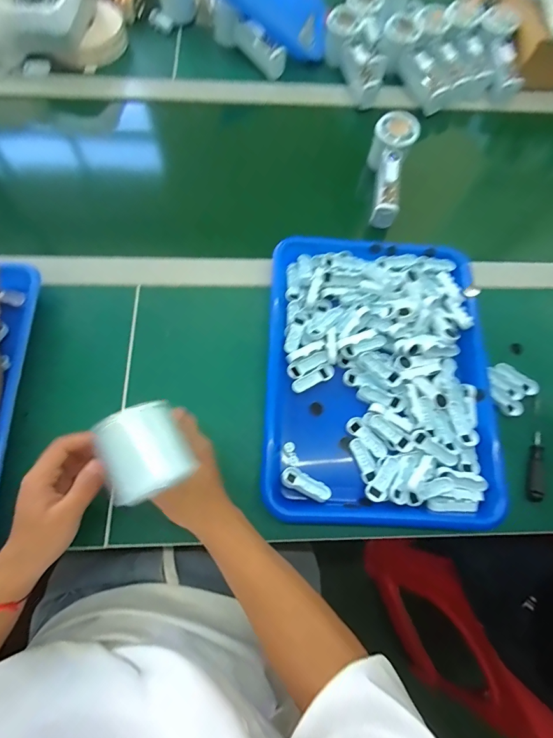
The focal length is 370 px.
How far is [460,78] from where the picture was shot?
22.16 inches

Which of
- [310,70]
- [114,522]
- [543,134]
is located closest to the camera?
[114,522]

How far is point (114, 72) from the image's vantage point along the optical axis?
61.2cm

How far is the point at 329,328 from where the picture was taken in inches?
17.14

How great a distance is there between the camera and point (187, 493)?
32.4 cm

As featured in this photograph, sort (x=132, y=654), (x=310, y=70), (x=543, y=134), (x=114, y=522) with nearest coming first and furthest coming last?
(x=132, y=654) → (x=114, y=522) → (x=310, y=70) → (x=543, y=134)

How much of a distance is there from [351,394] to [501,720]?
0.663 m

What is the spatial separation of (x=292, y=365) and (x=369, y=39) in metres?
0.557

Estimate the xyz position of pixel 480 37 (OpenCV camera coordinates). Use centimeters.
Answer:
(32.5, -52.9, 58.4)

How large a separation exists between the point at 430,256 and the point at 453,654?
0.972 m

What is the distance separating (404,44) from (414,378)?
537mm

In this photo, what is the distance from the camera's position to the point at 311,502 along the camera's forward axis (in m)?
0.372

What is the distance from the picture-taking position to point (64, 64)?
58.9 cm

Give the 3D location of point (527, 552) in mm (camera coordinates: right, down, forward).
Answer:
(405, 295, 590)

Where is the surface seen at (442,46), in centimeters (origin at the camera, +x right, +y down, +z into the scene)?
(25.9, -50.2, 57.0)

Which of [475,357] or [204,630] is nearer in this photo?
[204,630]

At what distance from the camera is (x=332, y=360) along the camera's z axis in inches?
16.76

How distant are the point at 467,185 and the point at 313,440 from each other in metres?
1.216

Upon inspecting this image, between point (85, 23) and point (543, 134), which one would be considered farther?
point (543, 134)

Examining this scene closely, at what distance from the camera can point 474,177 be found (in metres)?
1.185

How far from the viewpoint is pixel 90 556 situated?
0.441 meters

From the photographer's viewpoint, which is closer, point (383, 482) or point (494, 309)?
point (383, 482)

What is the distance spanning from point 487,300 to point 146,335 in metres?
0.434
